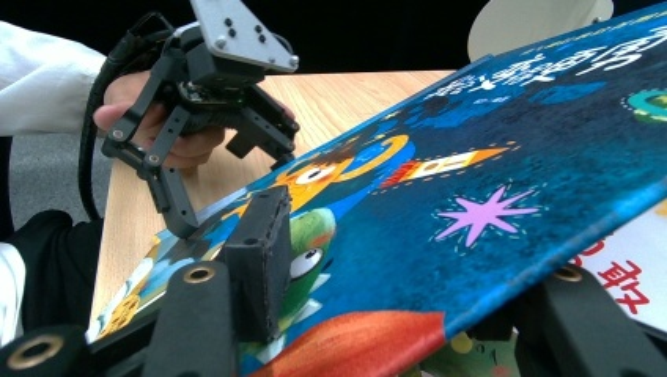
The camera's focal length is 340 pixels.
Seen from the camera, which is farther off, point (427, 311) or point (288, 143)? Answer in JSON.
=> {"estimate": "point (288, 143)"}
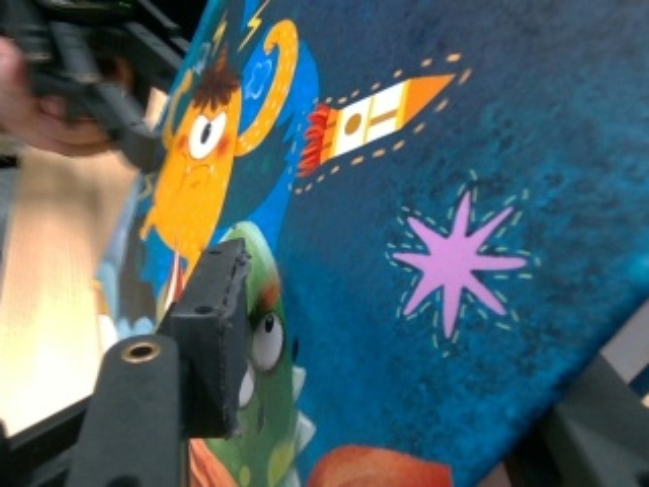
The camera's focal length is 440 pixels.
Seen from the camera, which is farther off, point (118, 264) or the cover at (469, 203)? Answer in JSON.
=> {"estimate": "point (118, 264)"}
